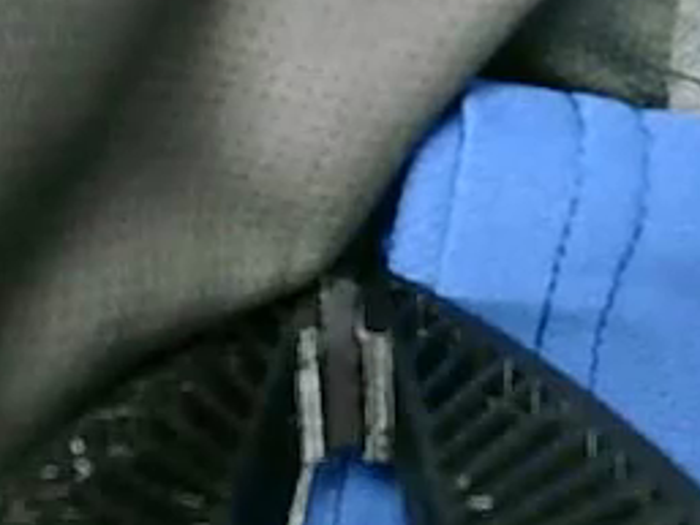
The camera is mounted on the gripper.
how far away is the spot at pixel (581, 232) from the camera in this shot
Measure in cm. About 11.5 centimeters.
From the camera, how far is the spot at pixel (241, 316) (cm)? About 12.0 centimeters.
Please report the distance between the lens and the spot at pixel (328, 115). Measure in cm. About 11.0 centimeters.
